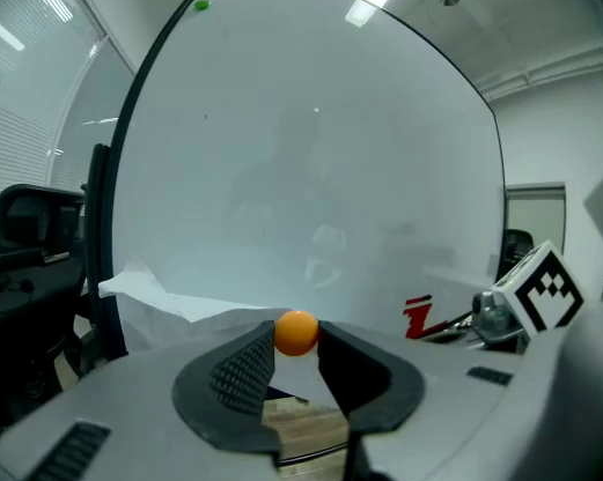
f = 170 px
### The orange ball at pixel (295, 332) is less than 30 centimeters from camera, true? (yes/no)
Yes.

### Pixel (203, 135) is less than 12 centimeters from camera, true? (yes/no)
No.

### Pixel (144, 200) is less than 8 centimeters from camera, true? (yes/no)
No.

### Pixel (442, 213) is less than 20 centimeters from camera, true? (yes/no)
No.

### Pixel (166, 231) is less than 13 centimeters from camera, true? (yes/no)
No.

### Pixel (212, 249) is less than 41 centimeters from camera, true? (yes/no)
Yes.

